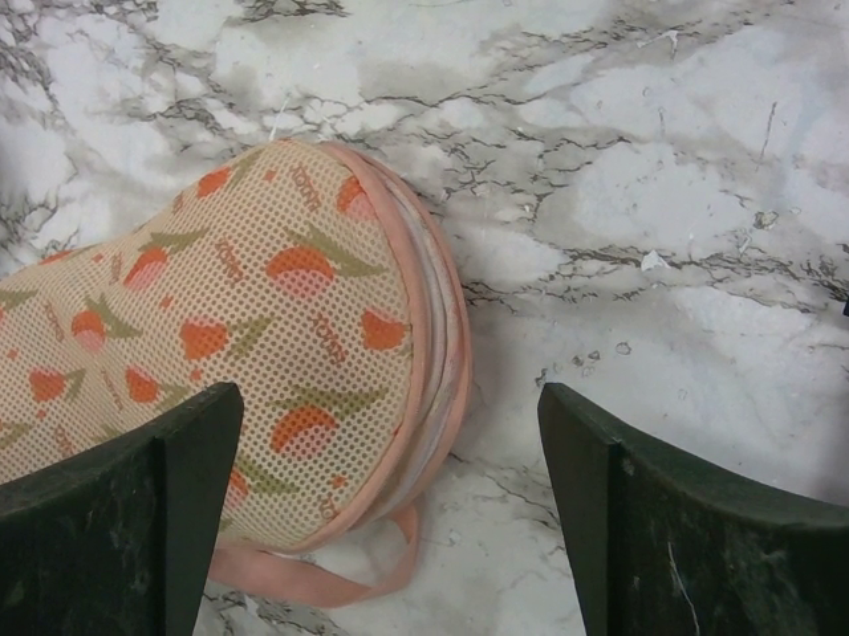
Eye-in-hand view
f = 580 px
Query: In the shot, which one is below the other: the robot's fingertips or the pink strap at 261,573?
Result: In the shot, the pink strap at 261,573 is below the robot's fingertips.
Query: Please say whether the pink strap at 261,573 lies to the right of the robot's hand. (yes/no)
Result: No.
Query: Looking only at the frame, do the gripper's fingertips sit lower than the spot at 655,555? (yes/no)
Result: No.
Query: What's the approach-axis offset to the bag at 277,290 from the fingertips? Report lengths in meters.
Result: Something like 0.08 meters.
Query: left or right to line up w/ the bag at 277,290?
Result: Looks like left.
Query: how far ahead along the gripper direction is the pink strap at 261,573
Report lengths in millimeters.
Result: Estimated 8 millimeters.
